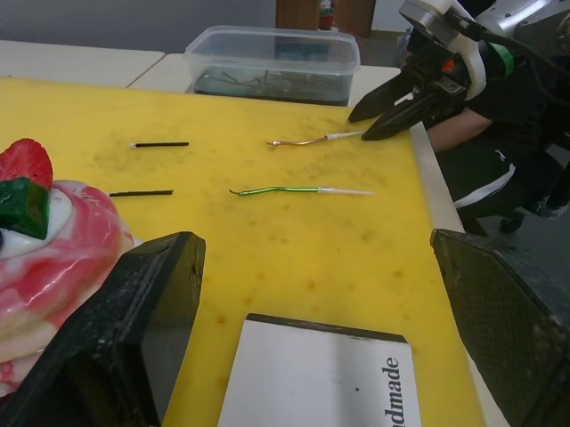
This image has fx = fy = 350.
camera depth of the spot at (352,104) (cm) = 42.0
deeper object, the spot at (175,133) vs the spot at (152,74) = spot at (152,74)
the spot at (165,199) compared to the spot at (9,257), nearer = spot at (9,257)
